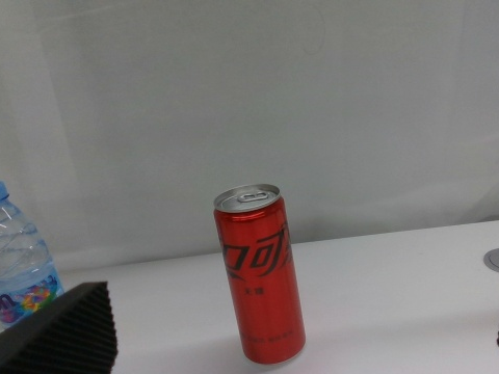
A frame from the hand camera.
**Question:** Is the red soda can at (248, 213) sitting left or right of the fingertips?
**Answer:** Left

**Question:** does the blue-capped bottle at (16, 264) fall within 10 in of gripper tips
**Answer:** No

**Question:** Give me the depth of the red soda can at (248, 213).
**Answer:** 13.6 in

